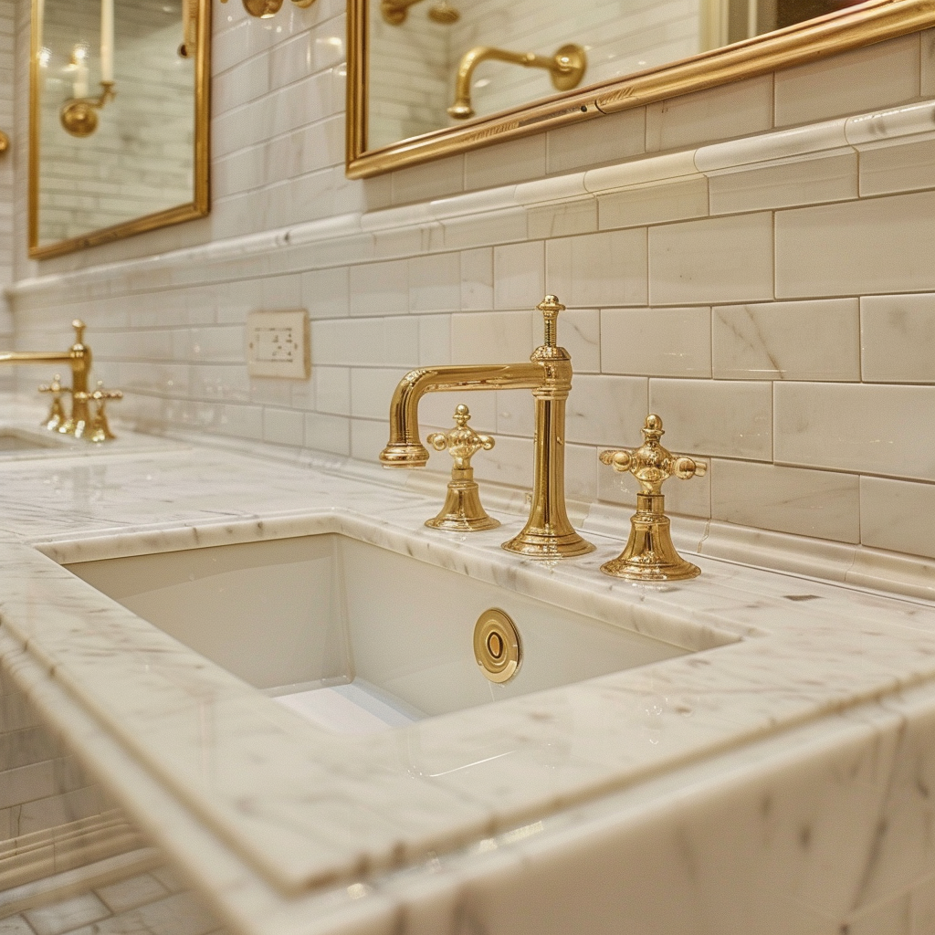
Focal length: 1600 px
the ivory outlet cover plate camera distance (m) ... 2.59
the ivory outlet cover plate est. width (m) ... 0.11
